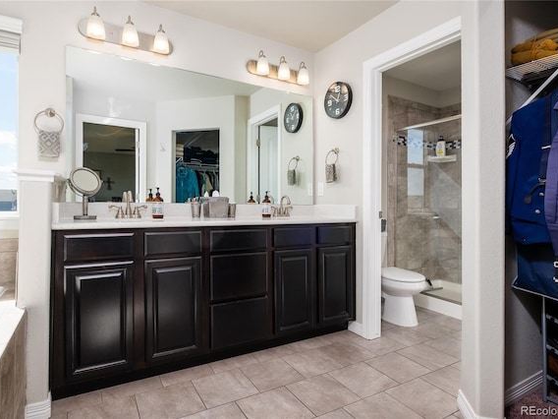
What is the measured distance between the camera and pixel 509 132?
5.46 ft

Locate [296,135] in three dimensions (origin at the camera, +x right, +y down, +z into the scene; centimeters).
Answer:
(16, -72, 313)

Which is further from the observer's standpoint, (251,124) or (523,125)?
(251,124)

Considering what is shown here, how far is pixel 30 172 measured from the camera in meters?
1.53

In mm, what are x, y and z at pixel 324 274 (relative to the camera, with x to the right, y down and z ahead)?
(358, 516, 2552)

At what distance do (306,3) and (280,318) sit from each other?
2.32 meters

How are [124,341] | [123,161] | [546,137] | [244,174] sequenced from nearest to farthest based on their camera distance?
[546,137]
[124,341]
[123,161]
[244,174]

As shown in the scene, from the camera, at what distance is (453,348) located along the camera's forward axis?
2.46 meters

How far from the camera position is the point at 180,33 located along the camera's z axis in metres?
2.49

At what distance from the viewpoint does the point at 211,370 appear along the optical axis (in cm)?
207

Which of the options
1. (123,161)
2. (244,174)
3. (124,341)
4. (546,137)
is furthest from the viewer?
(244,174)

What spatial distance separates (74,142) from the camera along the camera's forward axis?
214cm

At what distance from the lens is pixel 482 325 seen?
152 centimetres

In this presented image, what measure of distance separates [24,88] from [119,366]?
1786 mm

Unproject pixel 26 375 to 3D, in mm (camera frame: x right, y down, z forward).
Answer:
(-1236, 809, 1537)

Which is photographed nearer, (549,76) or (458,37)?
(549,76)

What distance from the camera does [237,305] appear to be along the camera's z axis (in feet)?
7.08

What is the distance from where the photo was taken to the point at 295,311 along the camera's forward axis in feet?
7.91

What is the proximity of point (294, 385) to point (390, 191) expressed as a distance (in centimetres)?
241

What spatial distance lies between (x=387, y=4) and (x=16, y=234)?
302 centimetres

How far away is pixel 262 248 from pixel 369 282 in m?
1.01

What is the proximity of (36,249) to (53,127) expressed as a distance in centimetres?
89

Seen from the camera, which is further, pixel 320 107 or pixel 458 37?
pixel 320 107
